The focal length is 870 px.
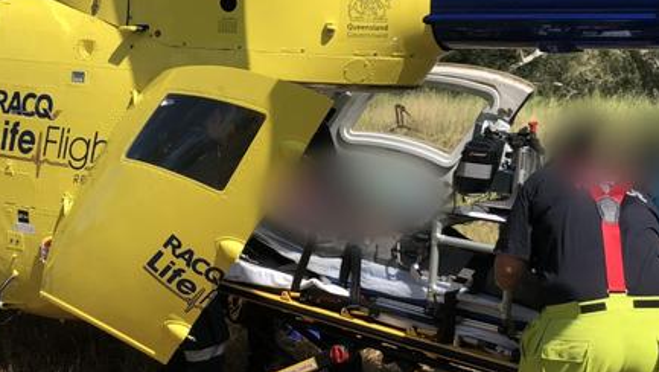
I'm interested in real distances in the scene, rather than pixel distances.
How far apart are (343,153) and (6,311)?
106 inches

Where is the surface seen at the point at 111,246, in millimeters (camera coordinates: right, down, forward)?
(-1056, 292, 4174)

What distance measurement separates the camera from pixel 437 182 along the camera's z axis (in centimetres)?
525

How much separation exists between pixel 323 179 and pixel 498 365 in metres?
1.28

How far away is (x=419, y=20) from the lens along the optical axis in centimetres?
404

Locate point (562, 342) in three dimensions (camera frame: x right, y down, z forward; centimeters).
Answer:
(86, 57, 326)

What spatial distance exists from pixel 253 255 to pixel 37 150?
1.35m

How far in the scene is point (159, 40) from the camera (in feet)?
14.9

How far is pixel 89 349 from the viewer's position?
18.7 feet

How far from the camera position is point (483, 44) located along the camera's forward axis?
4002 millimetres

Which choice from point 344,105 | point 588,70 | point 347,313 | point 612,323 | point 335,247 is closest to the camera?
point 612,323

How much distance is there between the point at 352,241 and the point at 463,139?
162 centimetres

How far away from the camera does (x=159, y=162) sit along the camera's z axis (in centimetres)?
415

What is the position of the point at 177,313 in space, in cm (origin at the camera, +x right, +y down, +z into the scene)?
(-73, 61, 414)

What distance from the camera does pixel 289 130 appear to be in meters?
3.97

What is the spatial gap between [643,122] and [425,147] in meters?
2.15

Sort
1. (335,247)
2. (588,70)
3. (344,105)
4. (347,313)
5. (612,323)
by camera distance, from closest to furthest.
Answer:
(612,323), (347,313), (335,247), (344,105), (588,70)

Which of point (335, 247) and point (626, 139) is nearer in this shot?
point (626, 139)

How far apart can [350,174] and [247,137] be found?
2.91 ft

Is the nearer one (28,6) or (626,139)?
(626,139)

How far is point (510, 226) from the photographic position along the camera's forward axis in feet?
11.2

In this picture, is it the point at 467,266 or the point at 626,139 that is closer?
the point at 626,139

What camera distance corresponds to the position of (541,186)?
11.2ft
